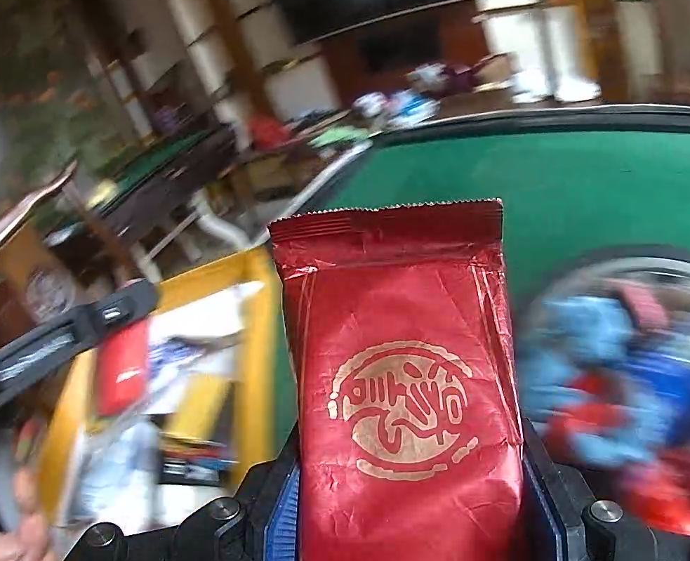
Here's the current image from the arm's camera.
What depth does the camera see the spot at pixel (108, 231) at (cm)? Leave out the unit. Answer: 85.3
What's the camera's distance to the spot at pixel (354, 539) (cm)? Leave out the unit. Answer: 8.1
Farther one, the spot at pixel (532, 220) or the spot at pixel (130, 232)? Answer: spot at pixel (130, 232)
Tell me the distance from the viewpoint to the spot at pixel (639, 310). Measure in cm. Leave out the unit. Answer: 21.1
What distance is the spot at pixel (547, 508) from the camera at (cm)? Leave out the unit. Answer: 7.1
